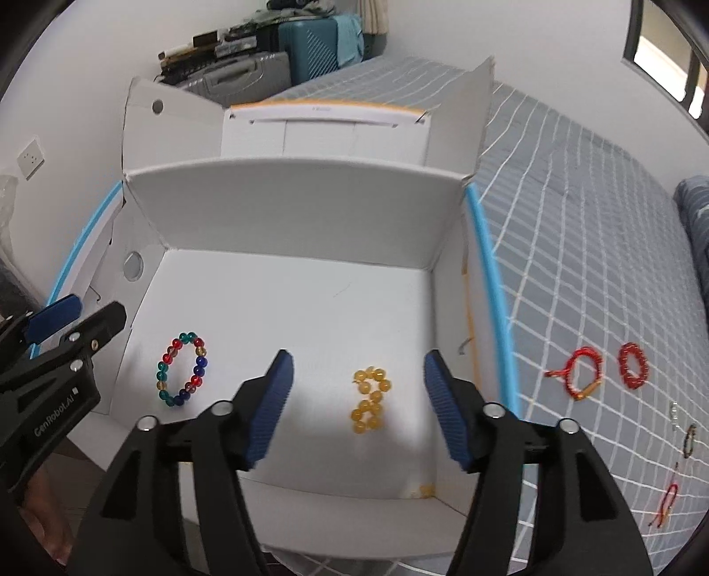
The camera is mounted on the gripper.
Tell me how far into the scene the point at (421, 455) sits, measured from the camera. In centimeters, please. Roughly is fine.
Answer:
About 19 centimeters.
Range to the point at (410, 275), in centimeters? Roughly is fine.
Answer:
About 28 centimeters.
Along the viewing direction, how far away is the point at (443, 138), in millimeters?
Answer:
About 287 millimeters.
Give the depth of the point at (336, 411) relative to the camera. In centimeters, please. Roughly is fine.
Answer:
About 21 centimeters.
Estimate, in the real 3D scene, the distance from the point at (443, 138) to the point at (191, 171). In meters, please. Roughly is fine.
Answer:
About 0.28 meters.
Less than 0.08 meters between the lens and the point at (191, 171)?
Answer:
No.
